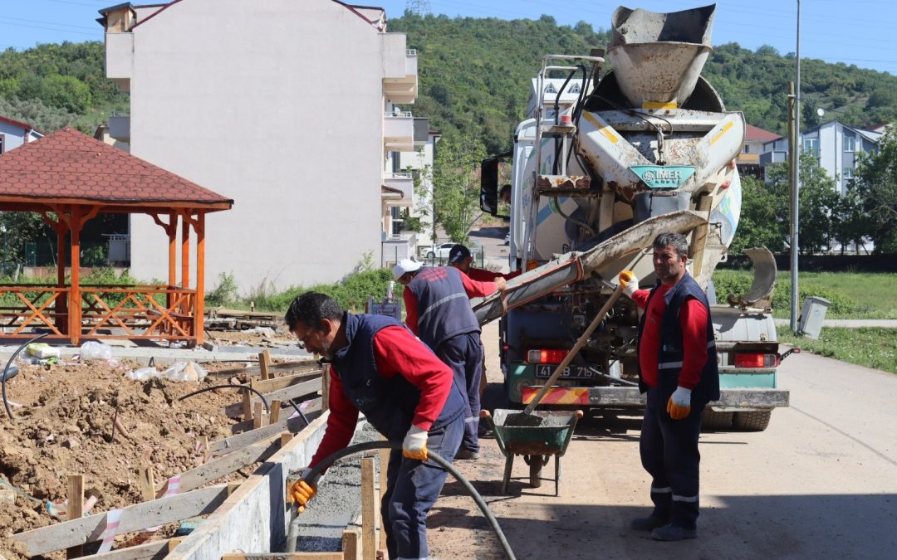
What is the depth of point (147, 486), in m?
6.668
